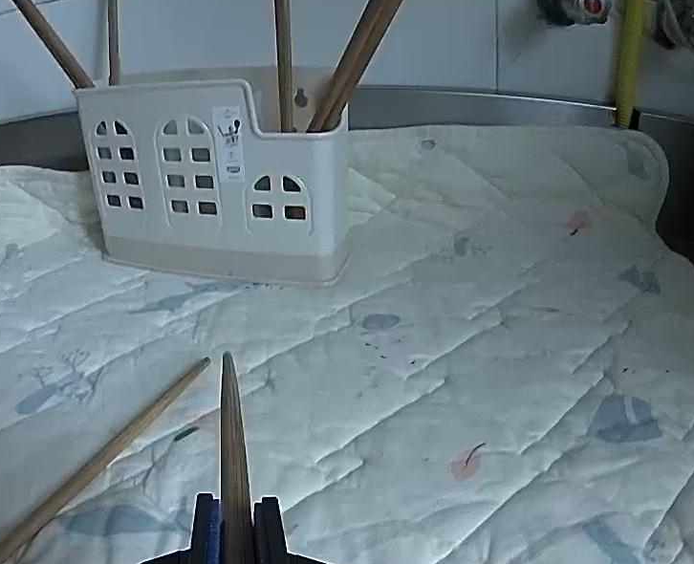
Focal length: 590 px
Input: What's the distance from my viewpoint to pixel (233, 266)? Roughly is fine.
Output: Approximately 0.41 meters.
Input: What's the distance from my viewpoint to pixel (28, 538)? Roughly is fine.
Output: Approximately 0.20 meters.
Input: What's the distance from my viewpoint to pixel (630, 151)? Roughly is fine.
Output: Approximately 0.48 meters.
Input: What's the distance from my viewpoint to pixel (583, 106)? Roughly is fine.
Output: Approximately 0.48 meters.
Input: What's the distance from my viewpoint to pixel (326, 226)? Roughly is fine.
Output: Approximately 0.39 meters.
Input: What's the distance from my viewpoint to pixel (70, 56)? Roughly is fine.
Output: Approximately 0.36 meters.
